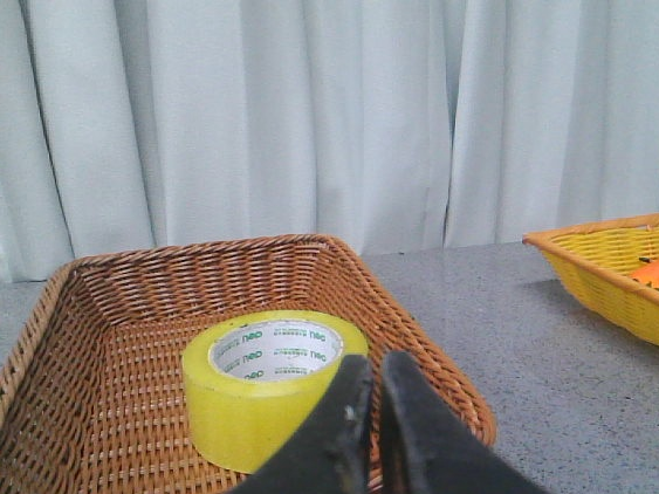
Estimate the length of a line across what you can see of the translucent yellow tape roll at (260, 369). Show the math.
Physical size ≈ 11.1 cm
Edge pixels: (192, 440), (312, 312)
Size in the image = √((312 - 192)² + (440 - 312)²) = 175 px
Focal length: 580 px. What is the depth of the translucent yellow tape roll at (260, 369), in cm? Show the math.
Distance from the camera = focal length · physical size / size in the image = 580 · 11.1 / 175 = 36.8 cm
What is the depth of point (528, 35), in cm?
70.9
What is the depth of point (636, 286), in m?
0.45
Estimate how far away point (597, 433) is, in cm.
38.0
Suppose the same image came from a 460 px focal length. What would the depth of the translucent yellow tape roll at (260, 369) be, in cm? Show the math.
Distance from the camera = focal length · physical size / size in the image = 460 · 11.1 / 175 = 29.2 cm
